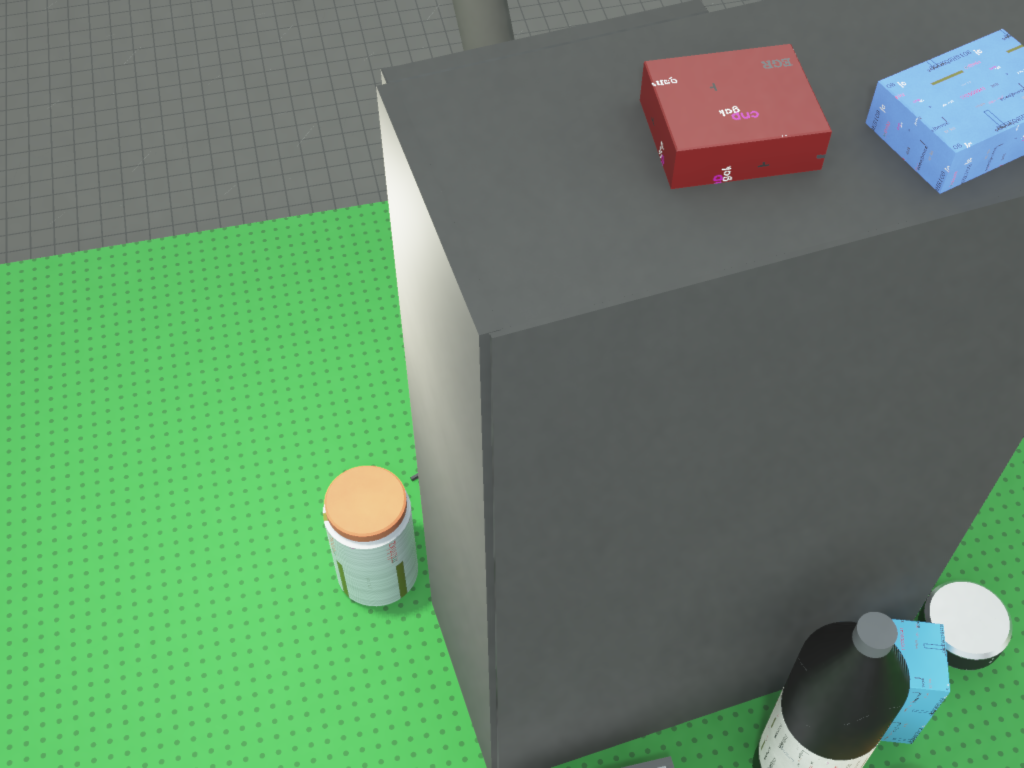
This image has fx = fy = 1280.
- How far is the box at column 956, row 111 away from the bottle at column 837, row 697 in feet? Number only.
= 1.6
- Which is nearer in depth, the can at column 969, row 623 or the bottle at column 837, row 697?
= bottle
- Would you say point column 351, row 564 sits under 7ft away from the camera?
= yes
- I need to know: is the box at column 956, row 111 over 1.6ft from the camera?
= yes
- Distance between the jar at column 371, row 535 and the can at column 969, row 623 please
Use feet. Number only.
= 1.9
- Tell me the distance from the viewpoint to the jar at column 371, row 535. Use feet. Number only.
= 3.9
